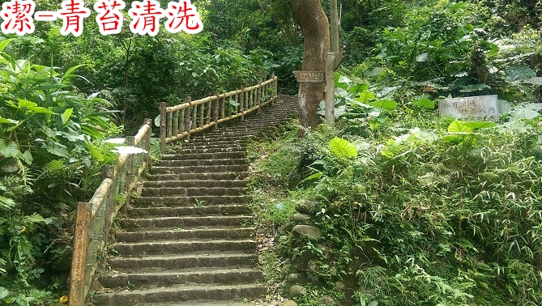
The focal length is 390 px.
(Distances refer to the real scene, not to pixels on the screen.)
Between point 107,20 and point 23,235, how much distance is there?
6950 millimetres

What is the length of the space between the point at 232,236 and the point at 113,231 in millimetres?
1612

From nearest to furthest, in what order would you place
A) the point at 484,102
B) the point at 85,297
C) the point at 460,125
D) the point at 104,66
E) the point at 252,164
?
1. the point at 85,297
2. the point at 460,125
3. the point at 484,102
4. the point at 252,164
5. the point at 104,66

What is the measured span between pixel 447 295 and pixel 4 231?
431cm

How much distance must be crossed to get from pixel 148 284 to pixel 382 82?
21.6 ft

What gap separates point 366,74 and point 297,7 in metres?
3.08

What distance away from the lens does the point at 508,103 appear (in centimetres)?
691

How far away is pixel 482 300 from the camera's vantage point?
159 inches

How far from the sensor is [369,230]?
4.44m

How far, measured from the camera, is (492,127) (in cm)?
521

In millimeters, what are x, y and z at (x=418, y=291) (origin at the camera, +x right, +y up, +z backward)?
(1479, -1395, -3942)

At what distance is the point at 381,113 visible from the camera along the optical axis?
6270 mm

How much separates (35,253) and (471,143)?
5.12 meters

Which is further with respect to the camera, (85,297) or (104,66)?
(104,66)

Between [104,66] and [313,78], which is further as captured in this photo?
[104,66]

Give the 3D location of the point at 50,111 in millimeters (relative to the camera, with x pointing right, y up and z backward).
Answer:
(-2349, 445, -4149)

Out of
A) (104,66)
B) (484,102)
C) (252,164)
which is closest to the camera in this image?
(484,102)

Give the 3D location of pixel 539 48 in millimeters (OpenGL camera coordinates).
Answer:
(5450, 2133, -8067)

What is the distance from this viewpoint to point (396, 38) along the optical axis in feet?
31.2

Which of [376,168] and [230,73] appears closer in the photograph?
[376,168]

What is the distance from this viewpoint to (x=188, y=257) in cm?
496

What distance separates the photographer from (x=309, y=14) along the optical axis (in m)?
7.83

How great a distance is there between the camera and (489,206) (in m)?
4.53
